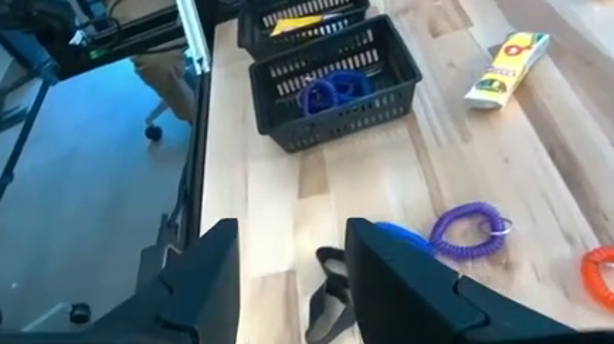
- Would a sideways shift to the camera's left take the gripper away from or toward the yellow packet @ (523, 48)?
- away from
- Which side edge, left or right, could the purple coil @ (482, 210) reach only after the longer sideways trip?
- left
